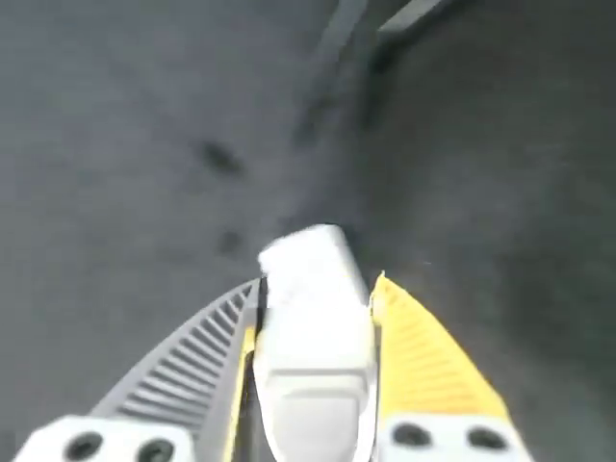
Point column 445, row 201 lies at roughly 0.181 meters from the camera.
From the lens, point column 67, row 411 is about 0.275 meters away.
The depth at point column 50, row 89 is 0.219 meters.
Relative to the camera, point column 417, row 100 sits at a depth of 0.174 meters.
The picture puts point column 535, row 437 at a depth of 0.193 meters.
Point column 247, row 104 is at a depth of 0.194 meters.
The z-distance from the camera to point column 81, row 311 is 0.252 meters.
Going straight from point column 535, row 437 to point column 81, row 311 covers 0.240 meters.
